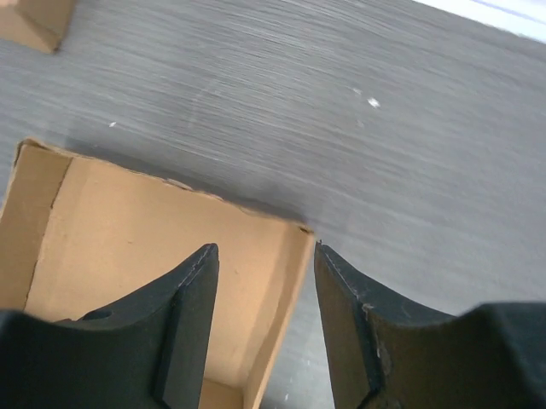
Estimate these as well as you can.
For the next grasp on the box at x=91, y=227, shift left or shift right?
Answer:
left
Ignoring left-right and up-down, how far ahead of the fingers along the gripper's pointing direction is the box at x=91, y=227 (cm)? Digits only.
Answer:
12.0
